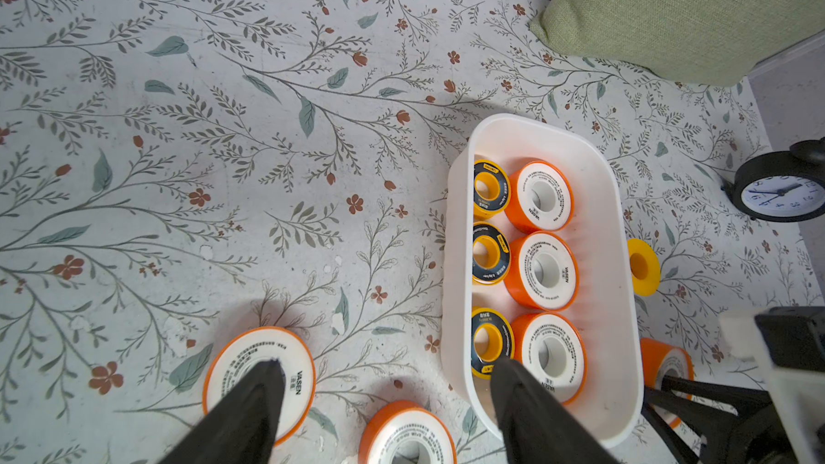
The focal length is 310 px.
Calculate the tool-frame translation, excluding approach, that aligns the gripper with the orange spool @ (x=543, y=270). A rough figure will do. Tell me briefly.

You'd move 15 centimeters to the right and 11 centimeters down.

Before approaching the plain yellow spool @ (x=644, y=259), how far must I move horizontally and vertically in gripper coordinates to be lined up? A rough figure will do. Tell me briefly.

Shift 27 centimeters to the right and 12 centimeters down.

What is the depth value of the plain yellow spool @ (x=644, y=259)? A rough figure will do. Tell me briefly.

I'd say 34 centimeters.

